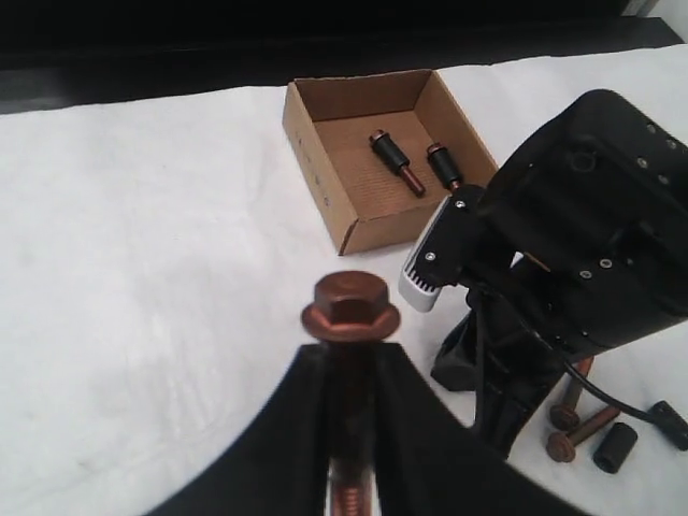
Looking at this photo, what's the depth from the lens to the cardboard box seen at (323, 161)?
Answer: 420 mm
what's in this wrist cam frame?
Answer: A gripper holds a reddish-brown bolt over a white surface, with a black robot hand, an open cardboard box and more bolt-like parts nearby.
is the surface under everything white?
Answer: Yes, it's white.
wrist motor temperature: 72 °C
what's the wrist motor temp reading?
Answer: 72 °C
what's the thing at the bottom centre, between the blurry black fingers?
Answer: It's a reddish-brown bolt with a hex head.
